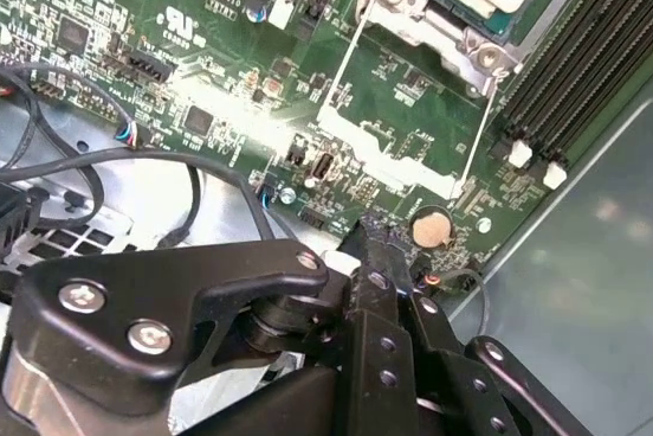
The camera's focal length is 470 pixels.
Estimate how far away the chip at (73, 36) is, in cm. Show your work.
Real size ≈ 1.2 cm
Edges: (57, 31), (87, 41)
Apparent size = sqrt((87 - 57)^2 + (41 - 31)^2) = 32 px
Depth = focal length * real size / apparent size = 470 * 1.2 / 32 = 17.6 cm
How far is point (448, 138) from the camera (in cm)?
21.6
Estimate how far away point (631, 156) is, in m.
0.194
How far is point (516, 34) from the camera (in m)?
0.189
